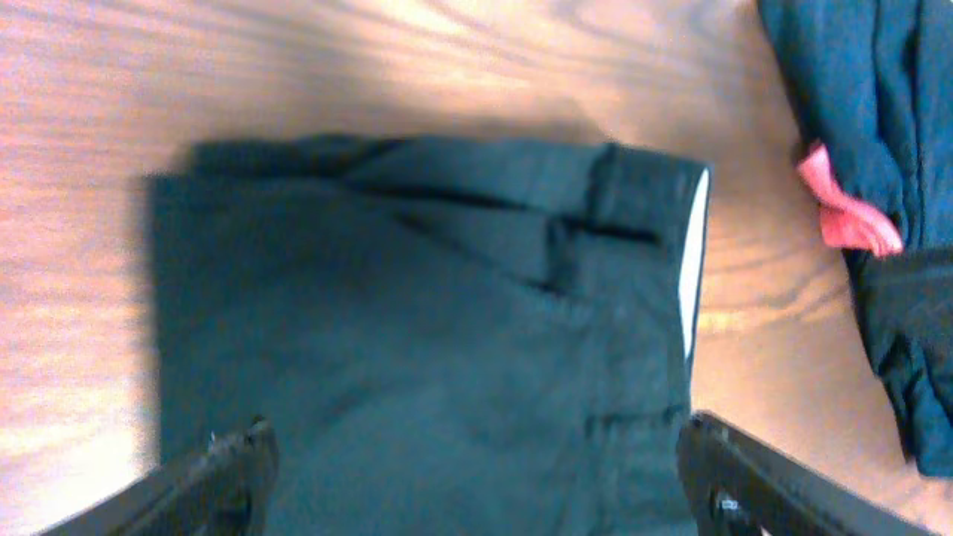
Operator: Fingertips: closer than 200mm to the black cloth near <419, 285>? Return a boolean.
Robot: true
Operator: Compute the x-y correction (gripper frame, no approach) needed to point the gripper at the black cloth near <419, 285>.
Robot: 30mm left and 39mm down
